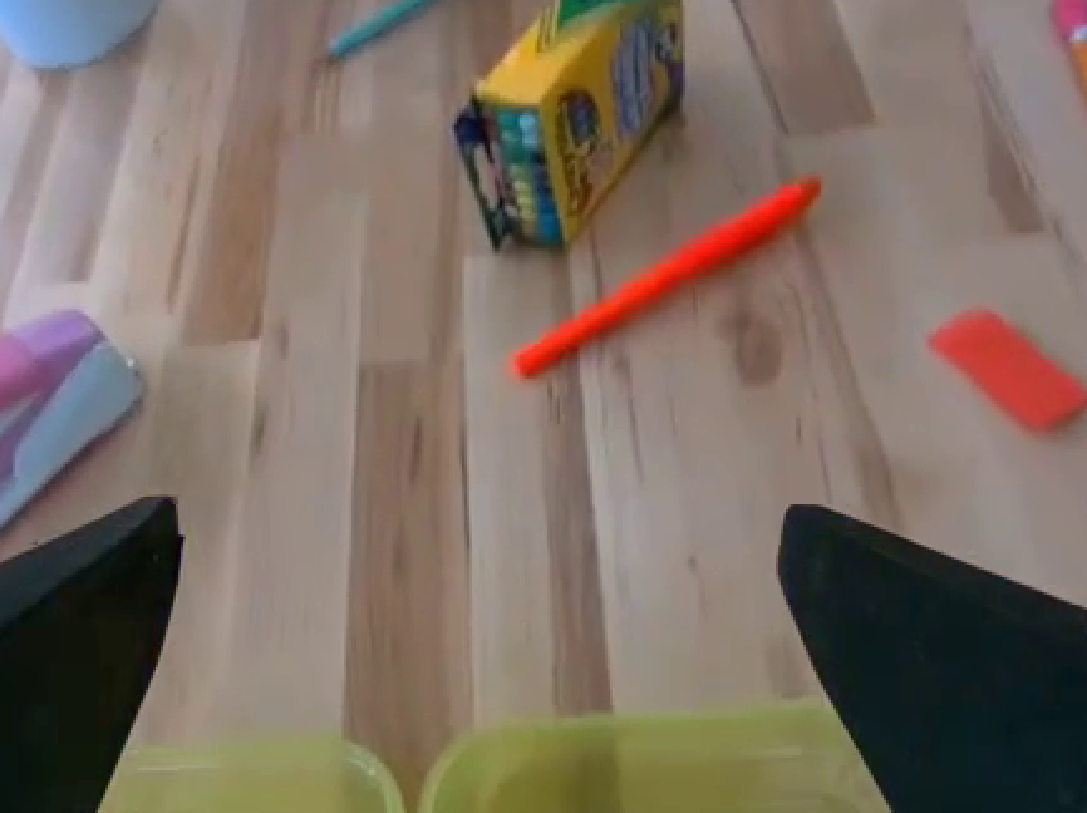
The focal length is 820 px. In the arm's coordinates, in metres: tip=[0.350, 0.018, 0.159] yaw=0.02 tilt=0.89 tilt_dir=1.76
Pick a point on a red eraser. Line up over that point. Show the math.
Red eraser: pixel (990, 352)
Going straight down, the gripper lands at: (575, 728)
Offset right in the image ~ 0.159 m
Offset up in the image ~ 0.122 m
Image right, in the arm's axes = (cos(yaw), sin(yaw)) = (cos(0.02), sin(0.02)) = (1.000, 0.020)
Image up, in the arm's axes = (-sin(yaw), cos(yaw)) = (-0.020, 1.000)
Move = offset right * image right + offset up * image up = 0.159 * (1.000, 0.020) + 0.122 * (-0.020, 1.000) = (0.157, 0.125) m
New position = tip + move = (0.350, 0.018) + (0.157, 0.125) = (0.507, 0.143) m
Length of the move = sqrt(0.157**2 + 0.125**2) = 0.201 m
Lined up before the move (within 0.02 m)? 0.201 >= 0.02, so no
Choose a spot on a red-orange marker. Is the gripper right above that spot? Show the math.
Red-orange marker: pixel (751, 229)
Going straight down, the gripper lands at: (575, 728)
Offset right in the image ~ 0.088 m
Offset up in the image ~ 0.181 m
Image right, in the arm's axes = (cos(yaw), sin(yaw)) = (cos(0.02), sin(0.02)) = (1.000, 0.020)
Image up, in the arm's axes = (-sin(yaw), cos(yaw)) = (-0.020, 1.000)
Move = offset right * image right + offset up * image up = 0.088 * (1.000, 0.020) + 0.181 * (-0.020, 1.000) = (0.084, 0.183) m
New position = tip + move = (0.350, 0.018) + (0.084, 0.183) = (0.434, 0.201) m
Length of the move = sqrt(0.084**2 + 0.183**2) = 0.201 m
Lined up (within 0.02 m)? 0.201 >= 0.02, so no
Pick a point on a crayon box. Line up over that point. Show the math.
Crayon box: pixel (566, 106)
Going straight down, the gripper lands at: (575, 728)
Offset right in the image ~ 0.020 m
Offset up in the image ~ 0.205 m
Image right, in the arm's axes = (cos(yaw), sin(yaw)) = (cos(0.02), sin(0.02)) = (1.000, 0.020)
Image up, in the arm's axes = (-sin(yaw), cos(yaw)) = (-0.020, 1.000)
Move = offset right * image right + offset up * image up = 0.020 * (1.000, 0.020) + 0.205 * (-0.020, 1.000) = (0.016, 0.205) m
New position = tip + move = (0.350, 0.018) + (0.016, 0.205) = (0.366, 0.223) m
Length of the move = sqrt(0.016**2 + 0.205**2) = 0.206 m
Lined up before the move (within 0.02 m)? 0.206 >= 0.02, so no
